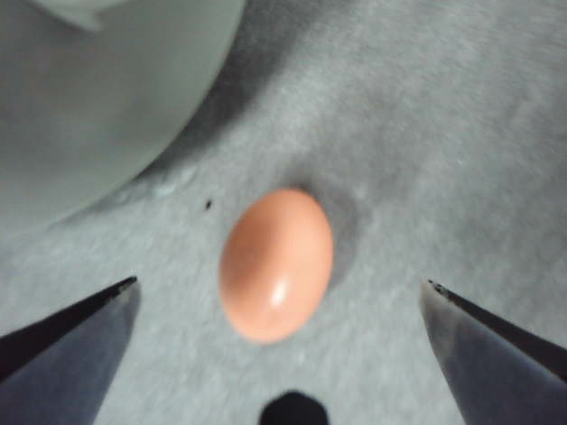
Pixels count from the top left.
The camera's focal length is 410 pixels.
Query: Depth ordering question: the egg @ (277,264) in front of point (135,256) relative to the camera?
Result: Yes.
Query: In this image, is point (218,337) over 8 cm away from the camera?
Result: Yes.
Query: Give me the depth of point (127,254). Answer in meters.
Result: 0.191 m or so.
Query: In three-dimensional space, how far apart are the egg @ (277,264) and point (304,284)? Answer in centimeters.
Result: Looks like 1.3 cm.
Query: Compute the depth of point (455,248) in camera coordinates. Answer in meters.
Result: The depth is 0.171 m.
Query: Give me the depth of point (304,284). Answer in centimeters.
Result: That's 14.8 cm.
